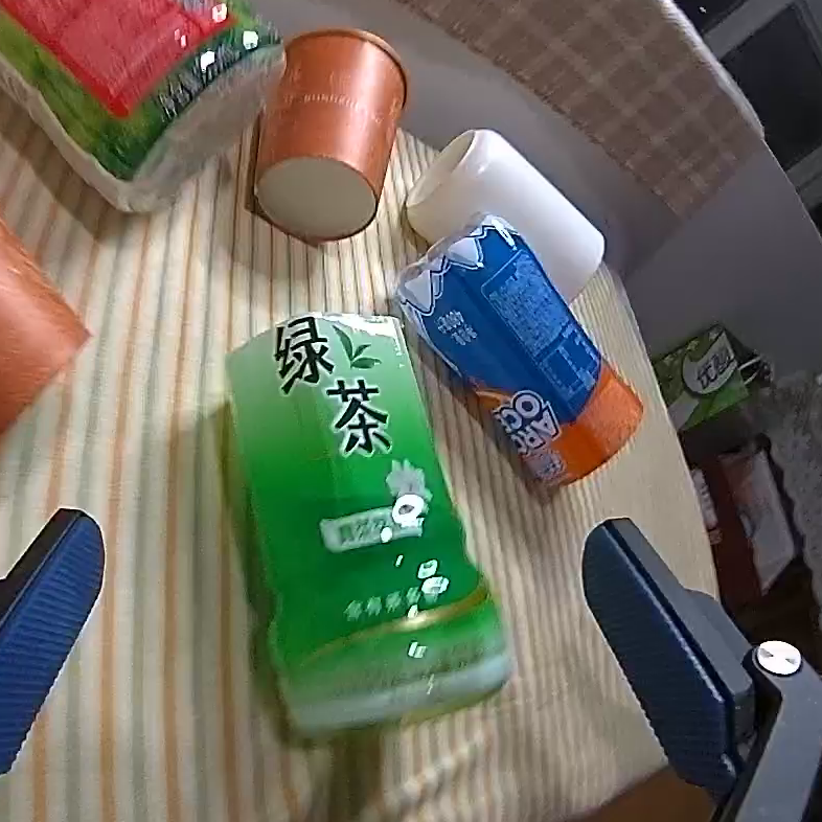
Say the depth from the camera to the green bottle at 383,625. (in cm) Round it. 14
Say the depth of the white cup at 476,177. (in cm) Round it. 31
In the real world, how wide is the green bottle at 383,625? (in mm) 55
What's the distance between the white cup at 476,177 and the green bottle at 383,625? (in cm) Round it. 23
